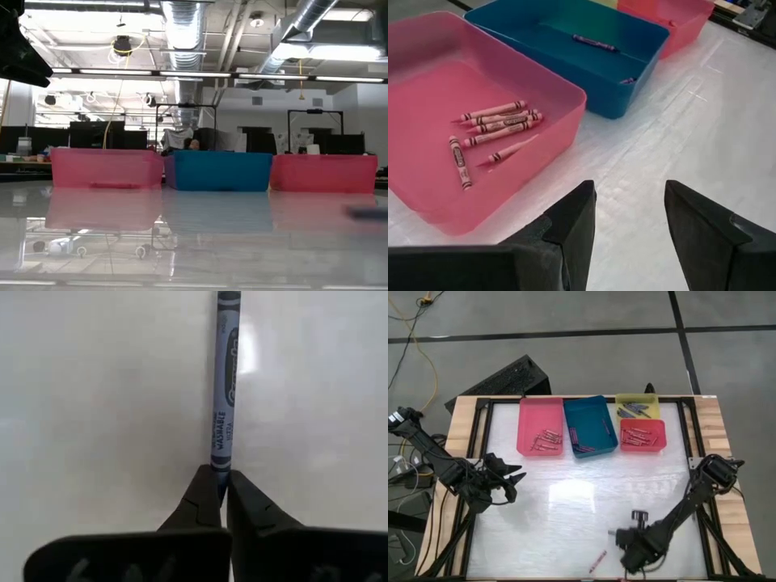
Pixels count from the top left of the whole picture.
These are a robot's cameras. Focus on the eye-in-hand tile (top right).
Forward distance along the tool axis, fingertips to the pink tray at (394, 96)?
22.6 centimetres
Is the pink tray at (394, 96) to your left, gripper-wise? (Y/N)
Y
